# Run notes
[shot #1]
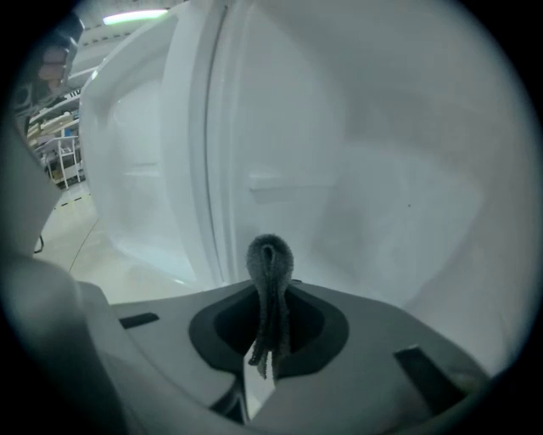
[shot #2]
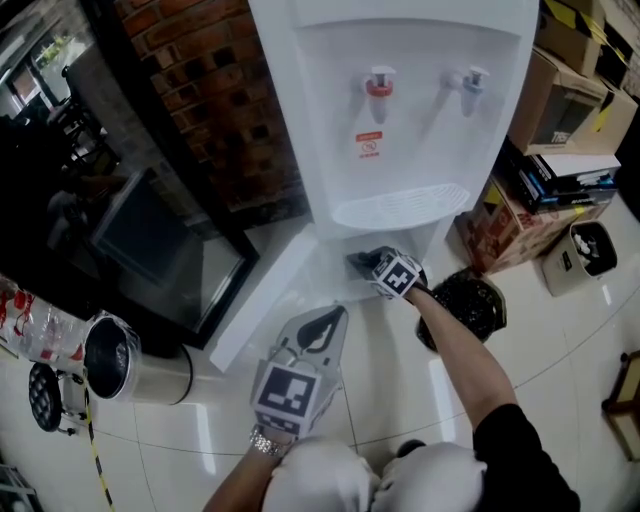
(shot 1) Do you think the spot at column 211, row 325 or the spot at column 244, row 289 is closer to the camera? the spot at column 211, row 325
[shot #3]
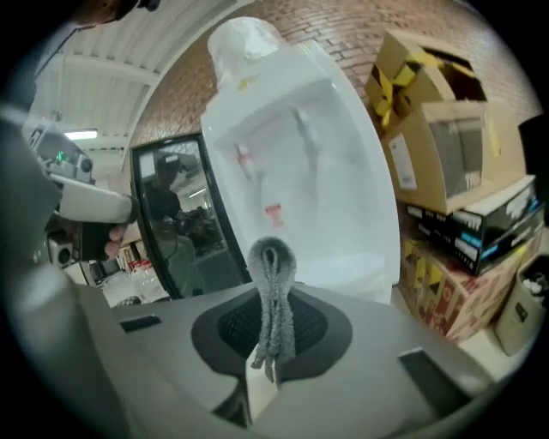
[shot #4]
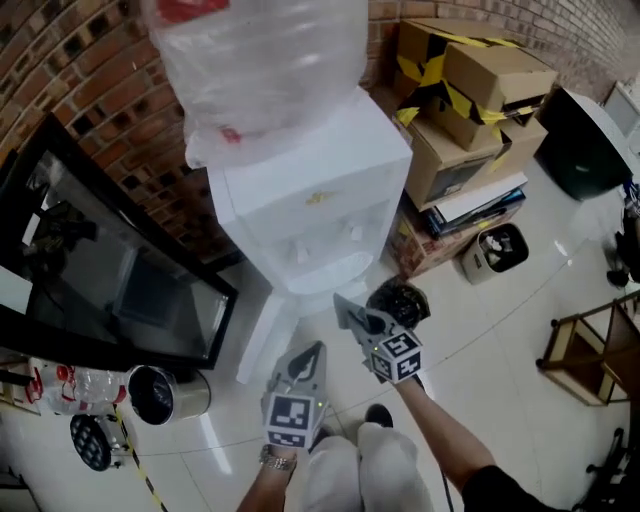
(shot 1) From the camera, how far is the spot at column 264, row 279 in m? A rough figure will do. 0.09 metres
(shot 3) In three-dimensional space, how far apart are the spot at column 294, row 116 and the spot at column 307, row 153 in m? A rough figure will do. 0.07 metres
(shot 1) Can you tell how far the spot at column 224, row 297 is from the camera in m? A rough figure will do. 0.07 metres
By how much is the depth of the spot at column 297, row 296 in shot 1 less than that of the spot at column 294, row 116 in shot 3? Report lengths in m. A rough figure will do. 0.11 metres
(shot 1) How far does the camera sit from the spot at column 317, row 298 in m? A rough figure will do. 0.07 metres
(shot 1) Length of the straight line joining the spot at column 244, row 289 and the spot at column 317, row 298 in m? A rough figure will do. 0.05 metres
